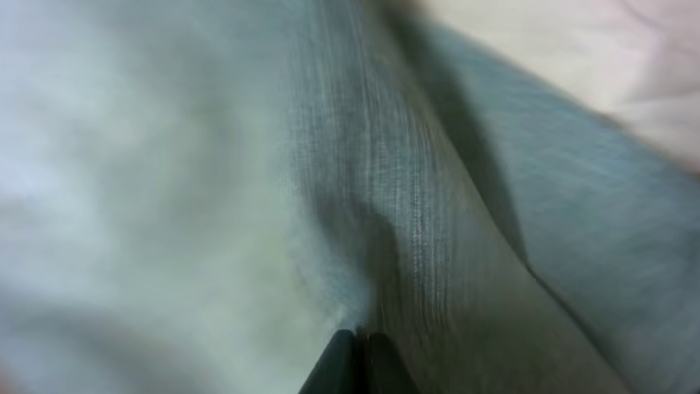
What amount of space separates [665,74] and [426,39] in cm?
7.6

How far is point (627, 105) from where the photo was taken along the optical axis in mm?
136

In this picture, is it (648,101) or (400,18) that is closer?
(648,101)

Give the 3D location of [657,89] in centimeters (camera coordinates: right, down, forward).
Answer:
(9.6, -3.3, 13.2)

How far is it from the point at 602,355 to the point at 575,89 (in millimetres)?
85

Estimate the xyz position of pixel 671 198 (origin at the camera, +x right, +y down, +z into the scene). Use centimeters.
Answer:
(9.6, 0.0, 12.7)

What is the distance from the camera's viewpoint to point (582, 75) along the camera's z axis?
0.465 ft

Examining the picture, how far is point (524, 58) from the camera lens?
14.8 cm

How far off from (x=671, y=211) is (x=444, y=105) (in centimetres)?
7.5

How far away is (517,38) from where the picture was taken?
149 millimetres

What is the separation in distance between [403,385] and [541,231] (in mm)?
90

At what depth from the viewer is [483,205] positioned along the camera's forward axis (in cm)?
14.2

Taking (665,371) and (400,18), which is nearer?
(665,371)

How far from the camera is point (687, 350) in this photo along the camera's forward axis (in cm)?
12.3

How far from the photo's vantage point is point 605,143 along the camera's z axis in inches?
5.34

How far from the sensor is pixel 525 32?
0.488ft

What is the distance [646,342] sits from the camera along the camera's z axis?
0.413 ft

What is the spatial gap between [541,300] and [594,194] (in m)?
0.04

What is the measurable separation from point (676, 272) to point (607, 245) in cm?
1.9

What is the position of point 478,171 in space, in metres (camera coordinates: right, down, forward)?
(0.043, -0.008, 0.143)

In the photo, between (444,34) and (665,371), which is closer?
(665,371)
